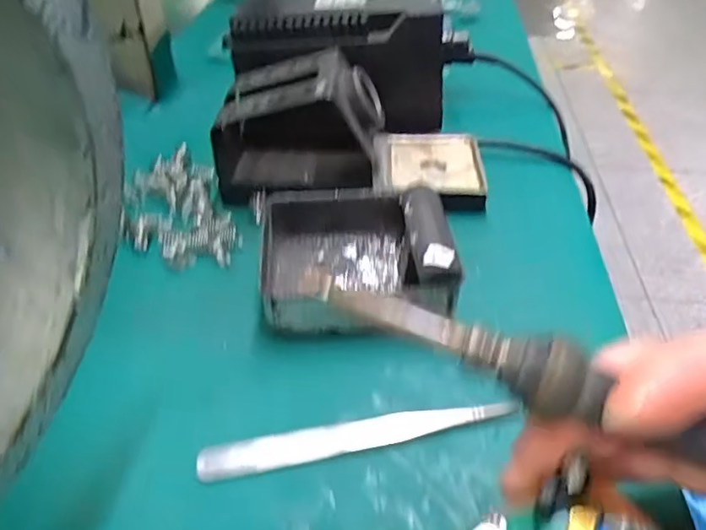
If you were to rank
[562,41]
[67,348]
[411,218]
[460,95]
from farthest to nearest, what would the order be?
1. [562,41]
2. [460,95]
3. [411,218]
4. [67,348]

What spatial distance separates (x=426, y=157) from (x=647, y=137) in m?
1.80

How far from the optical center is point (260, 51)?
1.222 ft

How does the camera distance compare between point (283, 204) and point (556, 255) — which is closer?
point (283, 204)

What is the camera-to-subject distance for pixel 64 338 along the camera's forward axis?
0.17m

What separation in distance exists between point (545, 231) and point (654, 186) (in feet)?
4.91

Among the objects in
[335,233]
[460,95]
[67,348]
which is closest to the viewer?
[67,348]

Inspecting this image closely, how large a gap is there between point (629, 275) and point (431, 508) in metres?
1.35

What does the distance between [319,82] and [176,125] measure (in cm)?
16.2

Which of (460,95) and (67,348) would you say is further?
(460,95)

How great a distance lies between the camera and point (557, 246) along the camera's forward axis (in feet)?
1.35

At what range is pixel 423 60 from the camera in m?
0.38

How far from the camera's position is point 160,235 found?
0.31m

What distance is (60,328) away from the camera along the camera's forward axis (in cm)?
17.2

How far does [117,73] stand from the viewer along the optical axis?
41.5 cm

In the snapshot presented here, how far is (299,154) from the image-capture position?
0.40m

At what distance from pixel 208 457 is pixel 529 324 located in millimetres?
294

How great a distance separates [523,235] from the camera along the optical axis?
0.41 m

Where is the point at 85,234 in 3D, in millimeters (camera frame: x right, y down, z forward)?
(-79, -9, 168)

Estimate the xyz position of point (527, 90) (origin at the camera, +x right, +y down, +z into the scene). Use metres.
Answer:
(0.140, -0.140, 0.453)

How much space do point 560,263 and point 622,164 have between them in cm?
155.6

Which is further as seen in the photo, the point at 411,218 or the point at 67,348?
the point at 411,218

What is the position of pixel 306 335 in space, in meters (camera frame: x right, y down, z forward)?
(-0.022, 0.033, 0.266)
